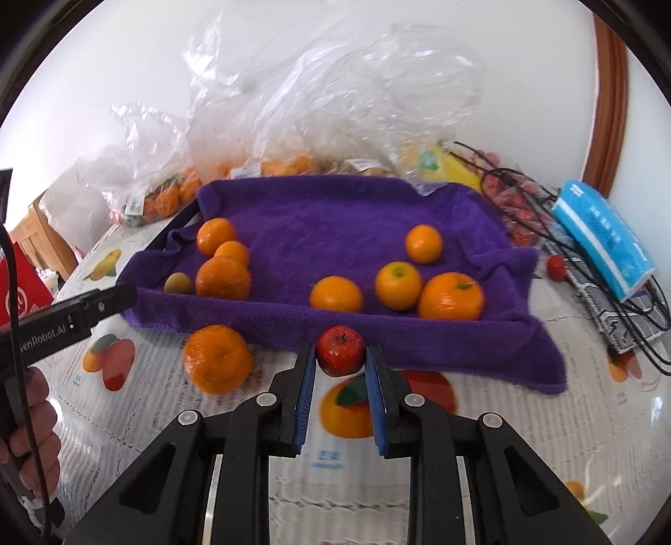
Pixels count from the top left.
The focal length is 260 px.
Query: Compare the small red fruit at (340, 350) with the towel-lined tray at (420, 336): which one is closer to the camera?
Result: That's the small red fruit.
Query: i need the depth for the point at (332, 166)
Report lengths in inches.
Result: Close to 12.1 in.
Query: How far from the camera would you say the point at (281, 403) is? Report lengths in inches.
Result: Close to 3.0 in.
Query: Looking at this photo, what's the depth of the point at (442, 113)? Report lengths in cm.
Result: Approximately 20.9 cm.
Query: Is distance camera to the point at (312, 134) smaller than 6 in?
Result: No
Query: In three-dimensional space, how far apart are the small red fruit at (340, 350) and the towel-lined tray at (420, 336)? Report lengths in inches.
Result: My estimate is 2.1 in.
